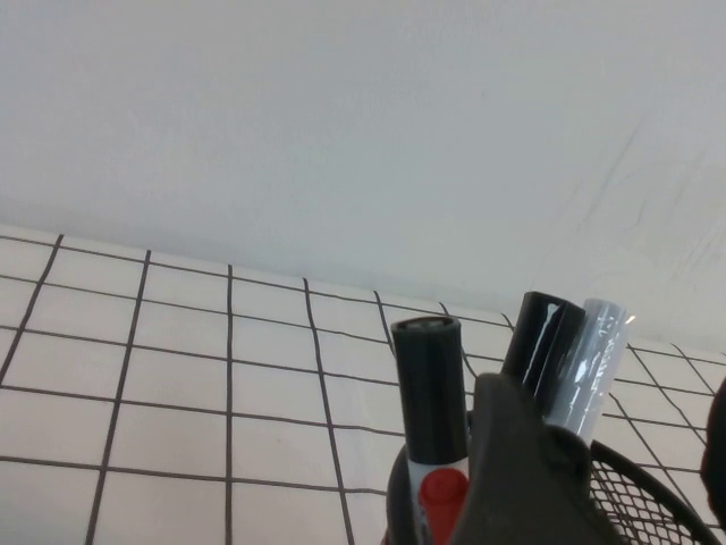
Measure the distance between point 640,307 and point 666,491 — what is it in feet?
1.122

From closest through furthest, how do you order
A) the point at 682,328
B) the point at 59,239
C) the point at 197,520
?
the point at 197,520, the point at 59,239, the point at 682,328

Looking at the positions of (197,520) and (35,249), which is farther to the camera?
(35,249)

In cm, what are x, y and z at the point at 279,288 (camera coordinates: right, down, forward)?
(-4.8, 0.4, 42.9)

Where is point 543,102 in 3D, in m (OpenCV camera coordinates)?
(0.111, -0.106, 0.409)

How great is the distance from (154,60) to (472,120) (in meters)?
0.182

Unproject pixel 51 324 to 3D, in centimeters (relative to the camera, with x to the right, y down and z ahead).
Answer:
(-14.9, 2.1, 33.9)

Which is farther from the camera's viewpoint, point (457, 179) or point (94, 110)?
point (457, 179)

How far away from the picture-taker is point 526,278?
479mm

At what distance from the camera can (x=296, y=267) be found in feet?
1.458

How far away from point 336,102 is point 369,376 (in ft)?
0.510

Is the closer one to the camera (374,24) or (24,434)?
(24,434)

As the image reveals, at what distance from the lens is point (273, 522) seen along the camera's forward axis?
26.9 cm

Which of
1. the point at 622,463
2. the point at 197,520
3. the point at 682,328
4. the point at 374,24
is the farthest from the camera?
the point at 682,328

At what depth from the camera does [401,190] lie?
0.427 m

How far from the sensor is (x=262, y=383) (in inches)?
13.53

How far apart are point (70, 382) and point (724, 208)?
0.421 meters

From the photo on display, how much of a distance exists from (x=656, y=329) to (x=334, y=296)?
0.256m

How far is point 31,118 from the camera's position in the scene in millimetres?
372

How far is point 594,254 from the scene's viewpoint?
477 millimetres

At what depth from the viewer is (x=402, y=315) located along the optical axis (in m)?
0.441

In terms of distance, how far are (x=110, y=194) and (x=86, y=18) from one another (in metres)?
0.097

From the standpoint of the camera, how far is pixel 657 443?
398 mm
